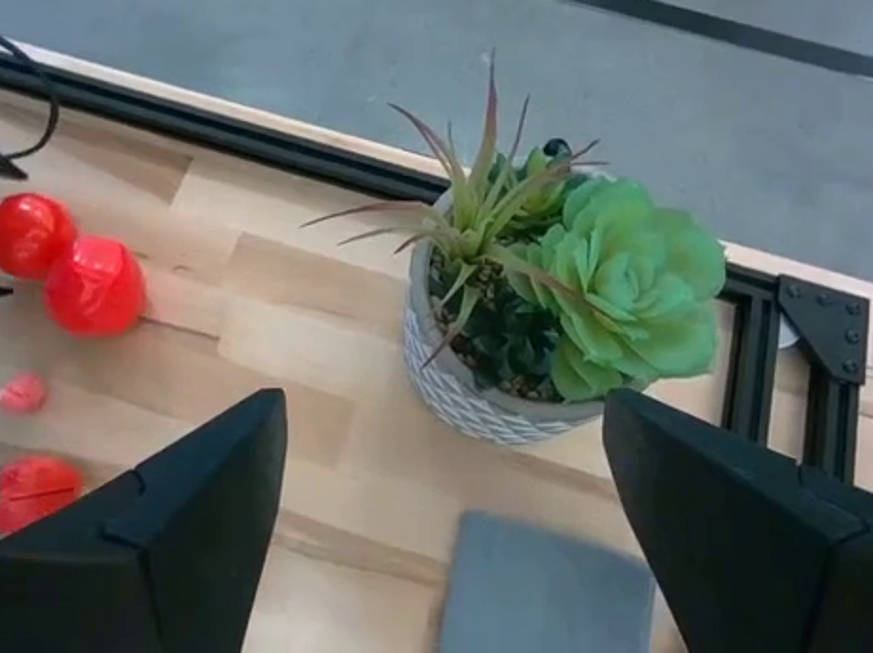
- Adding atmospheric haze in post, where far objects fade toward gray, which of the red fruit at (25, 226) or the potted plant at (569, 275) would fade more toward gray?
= the red fruit
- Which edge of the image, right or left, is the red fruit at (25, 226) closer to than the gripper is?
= left
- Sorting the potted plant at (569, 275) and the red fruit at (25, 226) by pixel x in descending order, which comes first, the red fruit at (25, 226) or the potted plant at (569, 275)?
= the potted plant
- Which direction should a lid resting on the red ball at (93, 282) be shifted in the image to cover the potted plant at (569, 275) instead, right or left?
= right
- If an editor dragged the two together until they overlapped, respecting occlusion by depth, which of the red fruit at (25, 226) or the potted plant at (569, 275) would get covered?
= the red fruit
